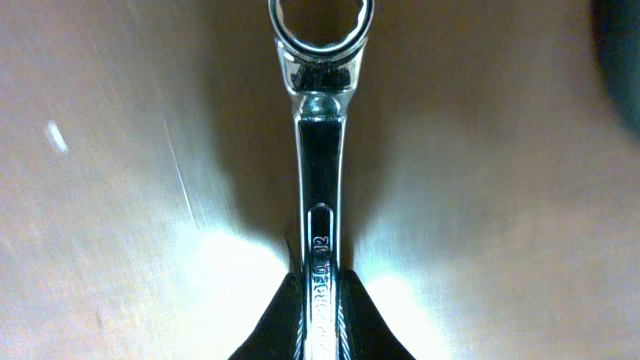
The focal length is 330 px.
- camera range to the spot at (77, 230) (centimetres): 9
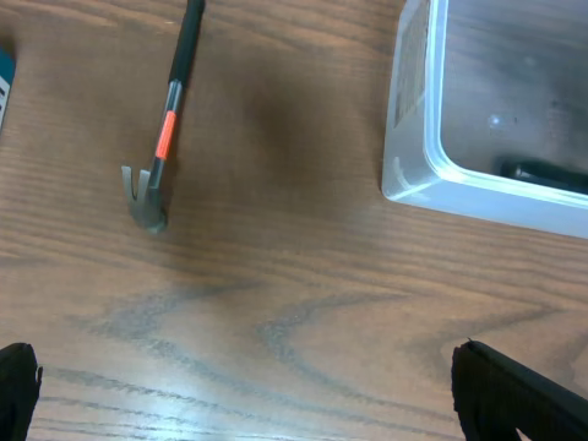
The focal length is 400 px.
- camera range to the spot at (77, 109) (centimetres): 27
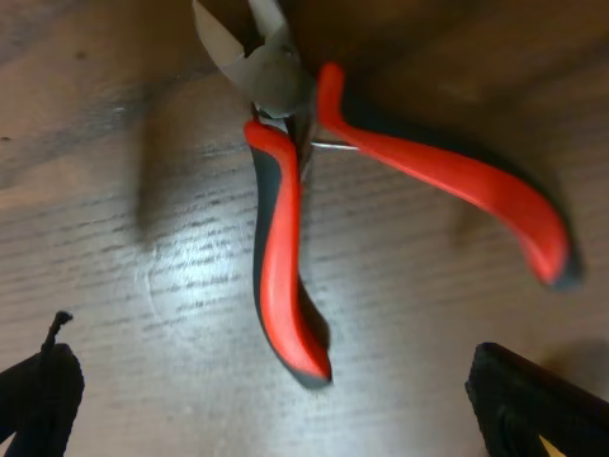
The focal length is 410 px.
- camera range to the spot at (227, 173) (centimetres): 10
